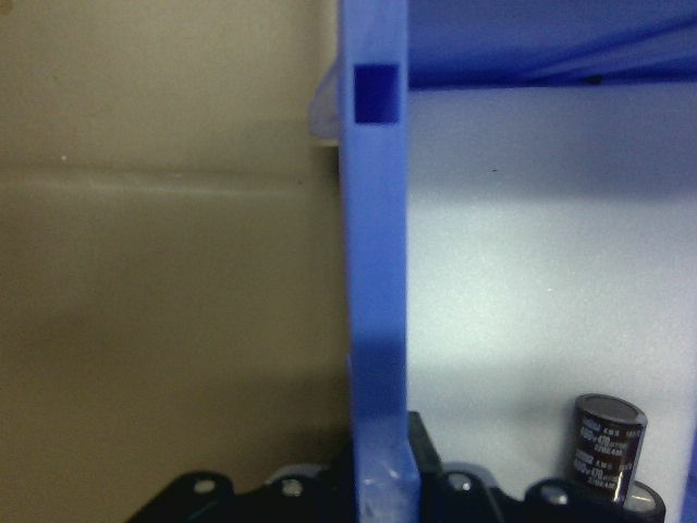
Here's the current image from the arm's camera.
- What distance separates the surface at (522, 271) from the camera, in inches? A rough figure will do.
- 10 in
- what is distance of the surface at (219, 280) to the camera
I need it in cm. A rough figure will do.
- 25 cm
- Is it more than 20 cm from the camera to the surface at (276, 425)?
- Yes
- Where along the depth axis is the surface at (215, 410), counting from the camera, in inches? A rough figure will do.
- 10 in
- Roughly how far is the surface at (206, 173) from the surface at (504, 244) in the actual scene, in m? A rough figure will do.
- 0.15 m
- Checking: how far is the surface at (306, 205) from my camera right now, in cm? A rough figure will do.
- 25 cm
